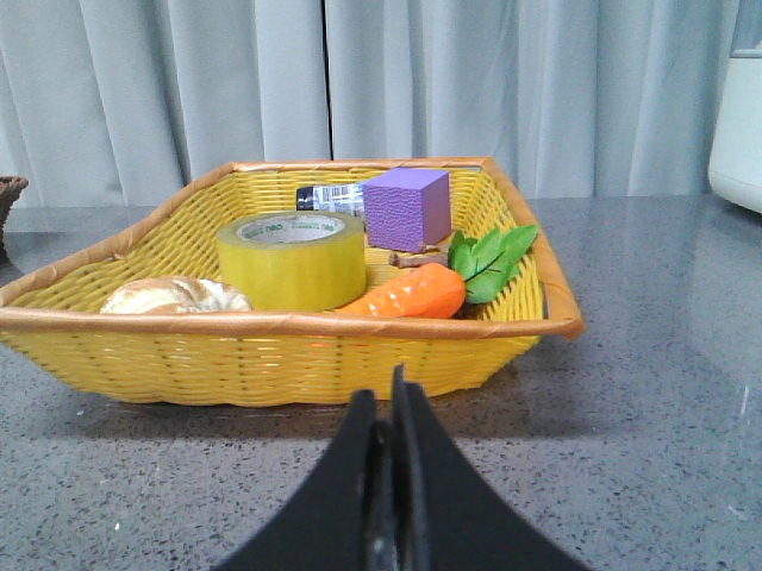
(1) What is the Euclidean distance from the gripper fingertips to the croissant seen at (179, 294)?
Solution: 24 cm
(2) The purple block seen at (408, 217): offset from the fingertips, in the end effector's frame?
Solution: Right by 2 cm, down by 6 cm, forward by 40 cm
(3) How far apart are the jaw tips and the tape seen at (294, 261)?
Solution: 29 cm
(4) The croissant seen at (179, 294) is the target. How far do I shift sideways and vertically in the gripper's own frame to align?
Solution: Left by 11 cm, down by 5 cm
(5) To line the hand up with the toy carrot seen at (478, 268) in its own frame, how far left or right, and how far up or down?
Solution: Right by 6 cm, down by 6 cm
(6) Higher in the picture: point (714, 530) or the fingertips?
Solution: The fingertips
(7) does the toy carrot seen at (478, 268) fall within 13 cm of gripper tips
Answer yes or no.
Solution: No
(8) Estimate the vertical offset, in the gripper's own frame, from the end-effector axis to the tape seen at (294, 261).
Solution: Down by 6 cm
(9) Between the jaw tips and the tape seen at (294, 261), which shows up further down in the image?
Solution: The jaw tips
